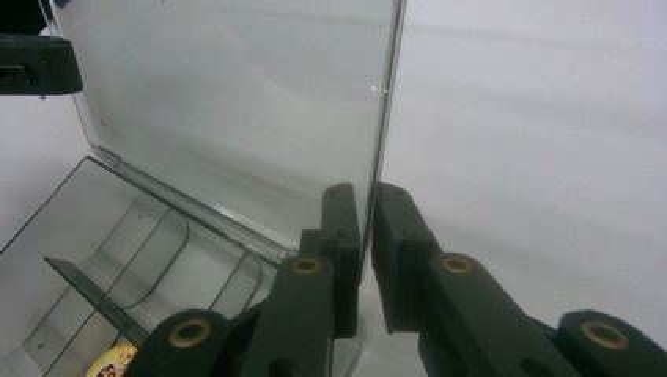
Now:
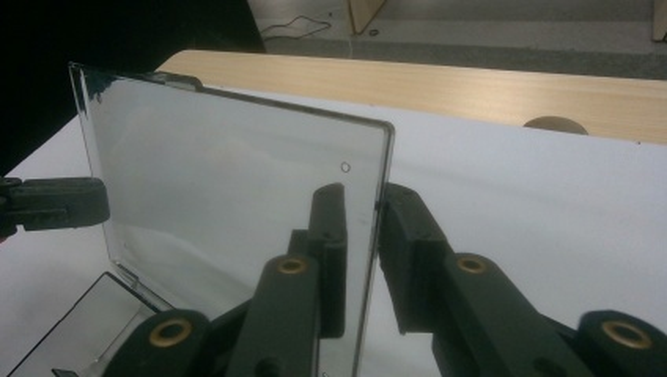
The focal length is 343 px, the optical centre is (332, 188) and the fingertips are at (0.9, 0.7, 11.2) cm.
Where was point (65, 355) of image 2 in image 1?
[55, 244]
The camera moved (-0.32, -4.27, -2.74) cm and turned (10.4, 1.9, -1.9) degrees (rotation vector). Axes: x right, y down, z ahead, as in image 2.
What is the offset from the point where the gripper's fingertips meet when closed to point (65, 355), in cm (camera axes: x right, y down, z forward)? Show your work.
In image 1: (55, 244)
Lens distortion: small
Without the rotation = (55, 244) rotated by (-10.4, -1.9, 1.9) degrees = (19, 303)
Parallax in y = 303 - 355 = -52 px
Pixels from centre = 303 - 188 = 115 px
Depth = (focal length * move down - pixels from centre * move ahead) / parallax = (343 * (-4.27) - 115 * (-2.74)) / (-52) = (-1464.61 - (-315.1)) / (-52) = -1149.51 / (-52) = 22.1 cm
Right of the camera ≈ -17.5 cm
Down from the camera ≈ 10.9 cm
Offset = (right, down, depth) - fingertips = (-17.5, 10.9, 22.1) - (0.9, 0.7, 11.2) = (-18.4, 10.2, 10.9) cm
Between the fingers? no
